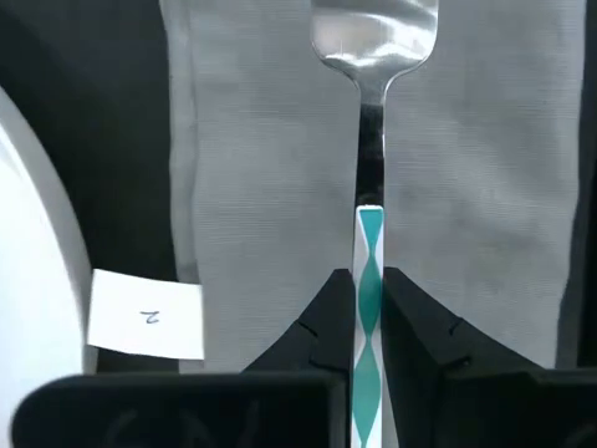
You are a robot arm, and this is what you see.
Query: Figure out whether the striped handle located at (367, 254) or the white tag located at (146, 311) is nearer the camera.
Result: the striped handle
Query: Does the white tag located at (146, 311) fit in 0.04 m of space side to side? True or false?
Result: true
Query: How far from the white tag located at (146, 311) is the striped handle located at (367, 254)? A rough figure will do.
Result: 0.08 m
